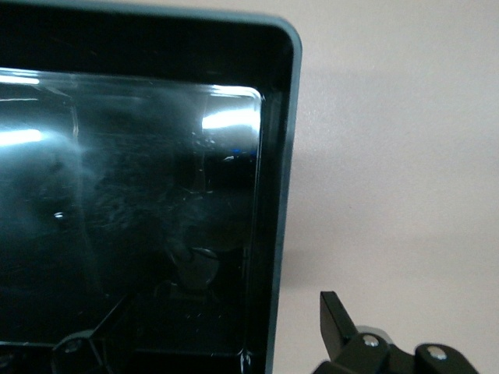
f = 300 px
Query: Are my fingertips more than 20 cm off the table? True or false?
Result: False.
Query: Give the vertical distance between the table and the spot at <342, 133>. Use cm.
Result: About 0.0 cm.
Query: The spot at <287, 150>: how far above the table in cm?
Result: About 9.8 cm.
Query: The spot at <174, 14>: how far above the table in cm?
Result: About 10.5 cm.
